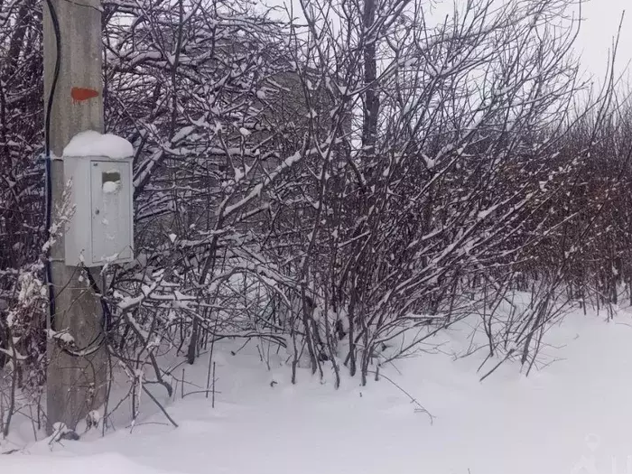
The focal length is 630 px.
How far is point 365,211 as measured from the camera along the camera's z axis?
13.0 ft

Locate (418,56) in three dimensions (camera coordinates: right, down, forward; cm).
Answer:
(67, -118, 408)

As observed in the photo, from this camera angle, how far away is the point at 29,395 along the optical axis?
3.31 m

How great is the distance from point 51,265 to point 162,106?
1547mm

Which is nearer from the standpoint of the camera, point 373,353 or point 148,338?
point 148,338

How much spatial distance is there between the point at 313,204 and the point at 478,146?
5.19 ft

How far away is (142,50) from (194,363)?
2158 millimetres

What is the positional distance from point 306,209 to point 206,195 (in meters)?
0.69

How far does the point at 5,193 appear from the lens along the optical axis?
380cm

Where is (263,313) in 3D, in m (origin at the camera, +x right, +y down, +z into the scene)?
(-0.38, 0.56, 4.66)

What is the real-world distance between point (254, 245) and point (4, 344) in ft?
5.25

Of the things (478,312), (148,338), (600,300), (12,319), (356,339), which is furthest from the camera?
(600,300)

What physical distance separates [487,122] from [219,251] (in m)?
2.07

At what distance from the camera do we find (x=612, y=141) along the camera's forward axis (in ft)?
24.5

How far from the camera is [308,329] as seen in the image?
152 inches

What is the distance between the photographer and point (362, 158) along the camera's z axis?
408cm

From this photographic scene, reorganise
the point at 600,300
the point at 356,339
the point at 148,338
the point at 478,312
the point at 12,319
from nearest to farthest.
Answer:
the point at 12,319
the point at 148,338
the point at 356,339
the point at 478,312
the point at 600,300

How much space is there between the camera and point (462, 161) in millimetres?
4505

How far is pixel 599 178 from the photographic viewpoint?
22.3 ft

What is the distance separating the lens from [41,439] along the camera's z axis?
3014mm

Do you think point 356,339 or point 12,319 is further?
point 356,339

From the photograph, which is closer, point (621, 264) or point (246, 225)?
point (246, 225)

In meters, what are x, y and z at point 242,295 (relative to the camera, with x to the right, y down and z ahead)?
(-0.47, 0.37, 4.07)
